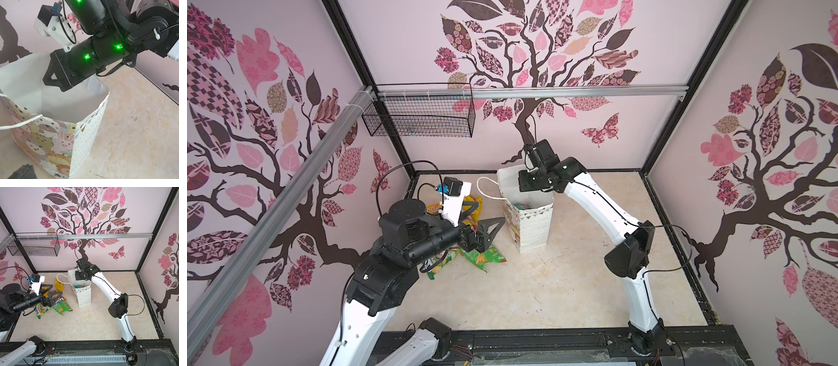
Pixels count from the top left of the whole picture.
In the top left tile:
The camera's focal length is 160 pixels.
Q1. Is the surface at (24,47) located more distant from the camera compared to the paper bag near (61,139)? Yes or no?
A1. yes

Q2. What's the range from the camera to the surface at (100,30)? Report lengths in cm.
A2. 24.7cm.

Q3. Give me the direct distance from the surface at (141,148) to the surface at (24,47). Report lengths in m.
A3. I get 0.598m.

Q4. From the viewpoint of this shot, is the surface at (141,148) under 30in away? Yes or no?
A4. yes

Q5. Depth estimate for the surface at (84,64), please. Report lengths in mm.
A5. Somewhere near 282mm.

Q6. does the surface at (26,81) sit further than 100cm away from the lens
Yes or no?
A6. no

